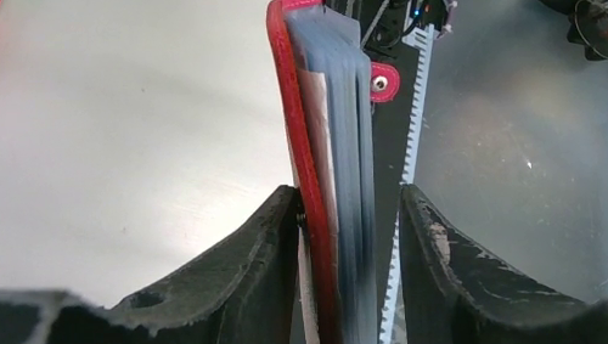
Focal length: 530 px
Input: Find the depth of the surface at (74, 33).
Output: The surface at (74, 33) has a depth from the camera of 50.4 cm.
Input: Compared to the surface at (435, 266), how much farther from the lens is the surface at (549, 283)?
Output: From the camera, the surface at (549, 283) is more distant than the surface at (435, 266) by 54.2 cm.
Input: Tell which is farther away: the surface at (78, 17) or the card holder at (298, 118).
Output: For the surface at (78, 17) versus the card holder at (298, 118), the deeper object is the surface at (78, 17).
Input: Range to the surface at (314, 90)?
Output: The distance between the lens and the surface at (314, 90) is 11.7 cm.
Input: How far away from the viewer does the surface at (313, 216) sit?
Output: From where the picture was taken, the surface at (313, 216) is about 12.5 cm away.
